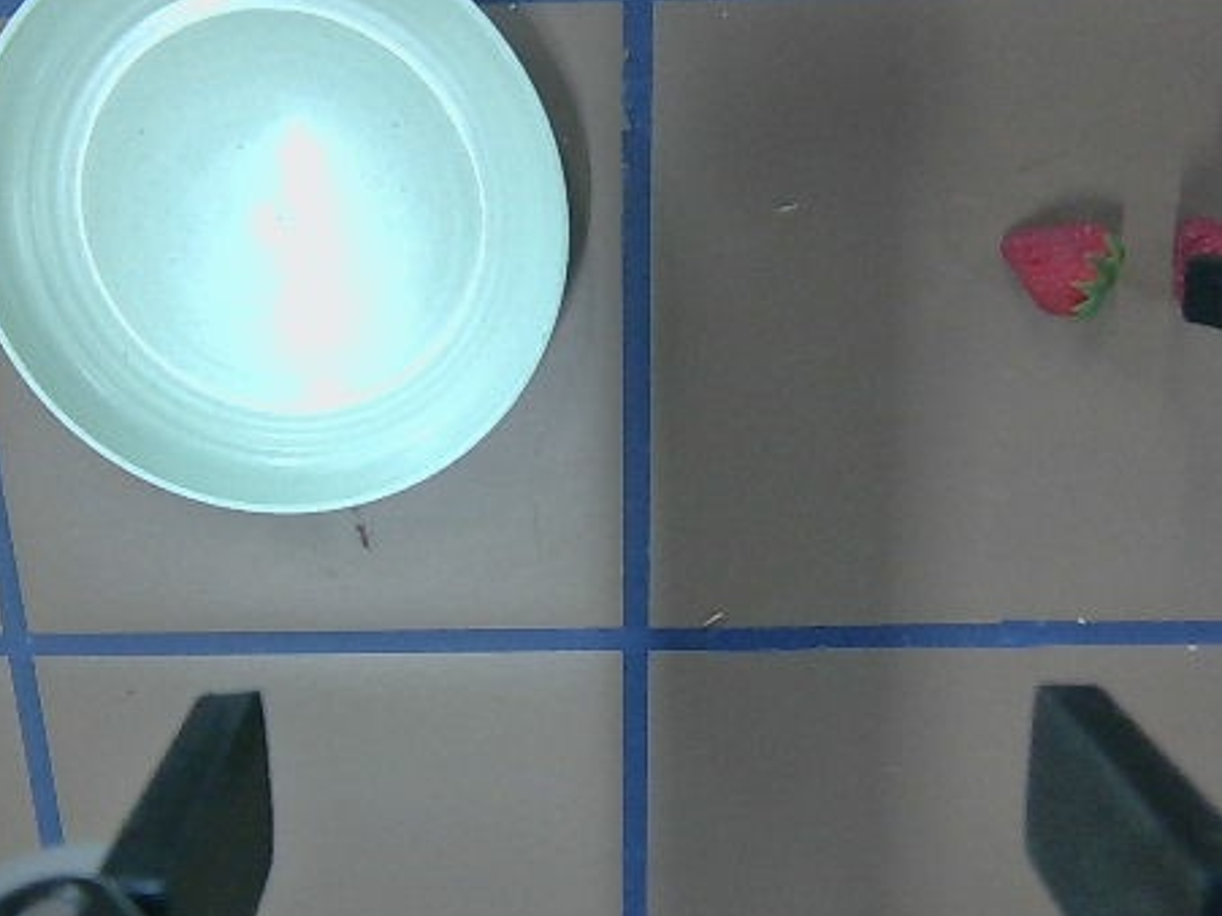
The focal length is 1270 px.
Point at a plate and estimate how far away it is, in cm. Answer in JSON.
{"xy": [266, 212], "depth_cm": 42.5}
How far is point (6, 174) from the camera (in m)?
0.410
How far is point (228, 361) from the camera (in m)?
0.441
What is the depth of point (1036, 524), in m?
0.463
